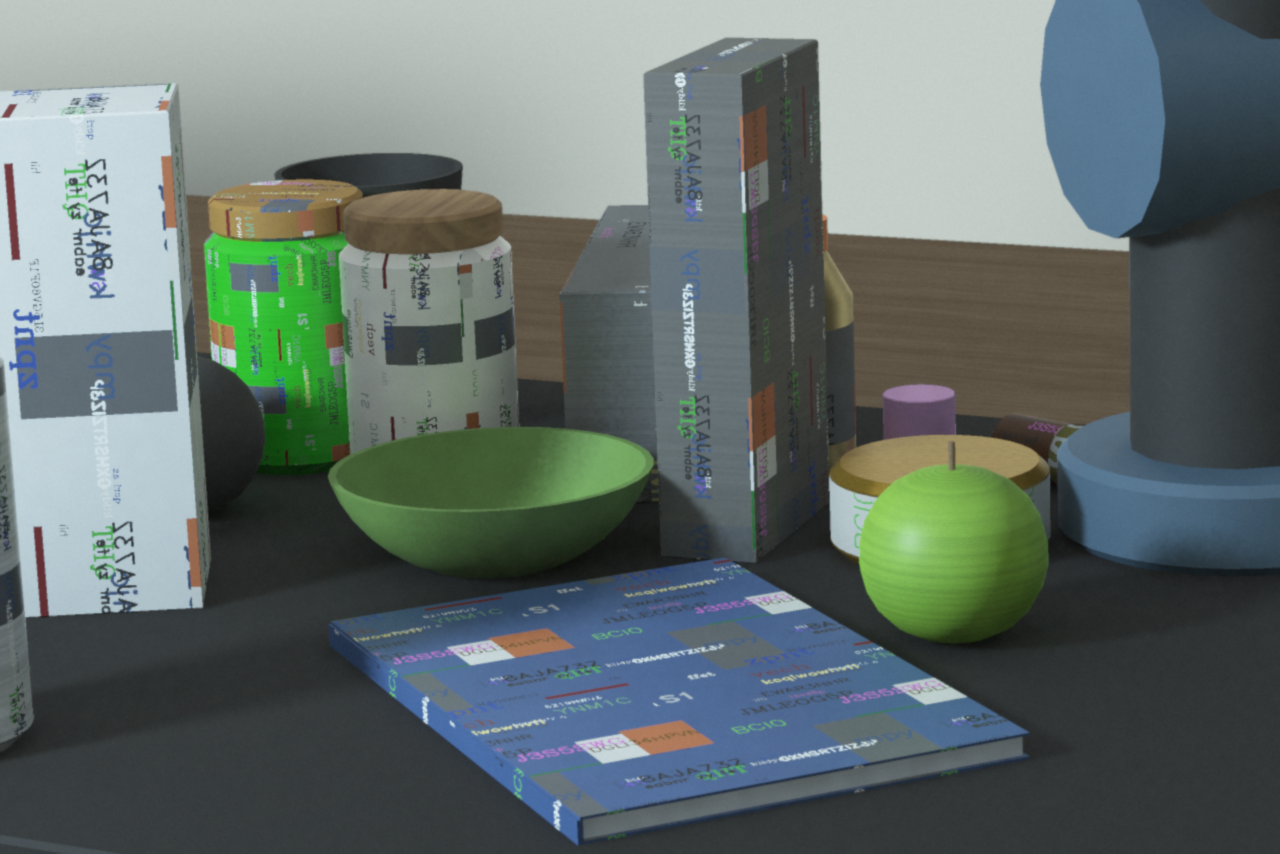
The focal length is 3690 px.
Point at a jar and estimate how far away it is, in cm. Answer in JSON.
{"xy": [283, 313], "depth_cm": 155.4}
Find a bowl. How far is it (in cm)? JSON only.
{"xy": [492, 483], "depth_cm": 148.9}
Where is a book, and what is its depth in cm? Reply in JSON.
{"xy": [669, 698], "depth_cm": 124.1}
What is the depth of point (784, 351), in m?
1.44
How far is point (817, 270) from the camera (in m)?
1.47
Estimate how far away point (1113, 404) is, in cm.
513.3
